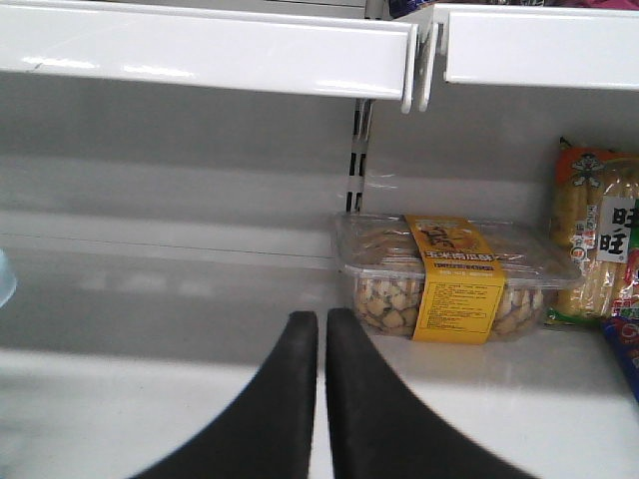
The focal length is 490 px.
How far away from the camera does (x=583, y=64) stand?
0.622ft

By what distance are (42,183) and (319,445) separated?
46.2cm

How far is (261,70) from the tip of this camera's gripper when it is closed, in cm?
13.0

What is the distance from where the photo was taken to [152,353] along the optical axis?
1.520 feet

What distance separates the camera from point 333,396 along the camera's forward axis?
9.5 centimetres

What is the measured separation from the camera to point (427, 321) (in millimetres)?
481

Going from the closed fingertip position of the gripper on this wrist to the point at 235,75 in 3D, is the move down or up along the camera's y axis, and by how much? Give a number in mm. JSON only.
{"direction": "up", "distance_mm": 92}

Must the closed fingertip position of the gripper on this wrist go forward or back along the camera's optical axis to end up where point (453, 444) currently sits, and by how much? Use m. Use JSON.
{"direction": "back", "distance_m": 0.055}

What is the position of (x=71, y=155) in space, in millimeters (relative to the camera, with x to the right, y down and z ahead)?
(-296, -82, 592)

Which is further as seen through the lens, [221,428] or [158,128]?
[158,128]

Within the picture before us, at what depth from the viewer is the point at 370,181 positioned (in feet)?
1.94

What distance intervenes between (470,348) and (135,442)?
0.32m

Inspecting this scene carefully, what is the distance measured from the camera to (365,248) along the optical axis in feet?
1.65

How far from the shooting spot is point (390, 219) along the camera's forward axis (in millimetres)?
576

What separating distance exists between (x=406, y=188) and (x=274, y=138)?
0.17 meters

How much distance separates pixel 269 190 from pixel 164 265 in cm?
16.3

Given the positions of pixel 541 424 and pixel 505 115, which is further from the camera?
pixel 505 115

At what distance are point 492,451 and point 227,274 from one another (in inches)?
13.94

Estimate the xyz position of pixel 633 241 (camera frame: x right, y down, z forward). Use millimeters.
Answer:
(337, 20, 532)

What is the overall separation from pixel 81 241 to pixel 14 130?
0.502 feet

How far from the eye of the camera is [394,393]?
80 millimetres

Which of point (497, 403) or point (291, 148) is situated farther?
point (291, 148)

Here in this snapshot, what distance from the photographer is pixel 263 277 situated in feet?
2.00

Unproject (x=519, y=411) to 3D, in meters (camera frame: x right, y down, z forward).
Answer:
(0.170, 0.160, 0.420)

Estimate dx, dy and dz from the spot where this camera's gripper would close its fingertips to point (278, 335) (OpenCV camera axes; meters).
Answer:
(-0.042, 0.085, 0.383)

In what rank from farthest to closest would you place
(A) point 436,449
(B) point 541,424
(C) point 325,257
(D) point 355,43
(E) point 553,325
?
(C) point 325,257 > (E) point 553,325 > (B) point 541,424 > (D) point 355,43 > (A) point 436,449

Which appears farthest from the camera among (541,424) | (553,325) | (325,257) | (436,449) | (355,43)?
(325,257)
